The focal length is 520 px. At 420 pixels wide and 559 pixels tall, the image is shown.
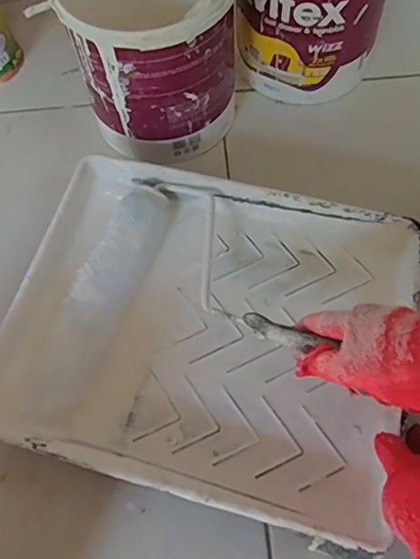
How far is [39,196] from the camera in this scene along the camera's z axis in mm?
621

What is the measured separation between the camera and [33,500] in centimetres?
48.4

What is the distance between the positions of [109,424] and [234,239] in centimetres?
21.2

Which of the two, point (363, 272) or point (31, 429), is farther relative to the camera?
point (363, 272)

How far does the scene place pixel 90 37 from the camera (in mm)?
462

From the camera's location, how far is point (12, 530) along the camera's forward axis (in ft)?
1.554

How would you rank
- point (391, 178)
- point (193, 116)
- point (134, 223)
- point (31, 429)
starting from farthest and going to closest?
point (391, 178), point (193, 116), point (134, 223), point (31, 429)

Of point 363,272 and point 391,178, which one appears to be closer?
point 363,272

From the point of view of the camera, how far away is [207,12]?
0.449 m

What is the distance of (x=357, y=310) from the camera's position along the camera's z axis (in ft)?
1.244

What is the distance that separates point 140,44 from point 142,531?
0.424 meters

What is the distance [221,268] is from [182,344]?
0.085 metres

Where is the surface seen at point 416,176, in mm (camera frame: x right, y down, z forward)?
(246, -122, 612)

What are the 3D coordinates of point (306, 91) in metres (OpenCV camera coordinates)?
(0.120, -0.233, 0.629)

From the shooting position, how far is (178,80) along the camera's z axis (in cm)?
50.3

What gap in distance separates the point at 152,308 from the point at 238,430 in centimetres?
13.6

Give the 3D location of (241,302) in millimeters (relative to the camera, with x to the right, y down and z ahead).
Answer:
(31, 21, 511)

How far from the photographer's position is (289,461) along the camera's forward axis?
44.8 centimetres

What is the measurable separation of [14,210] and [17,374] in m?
0.237

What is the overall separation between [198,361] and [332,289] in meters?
0.147

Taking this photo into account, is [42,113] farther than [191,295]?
Yes

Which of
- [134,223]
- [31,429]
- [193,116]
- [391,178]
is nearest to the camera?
[31,429]

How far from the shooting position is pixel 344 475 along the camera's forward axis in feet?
1.428
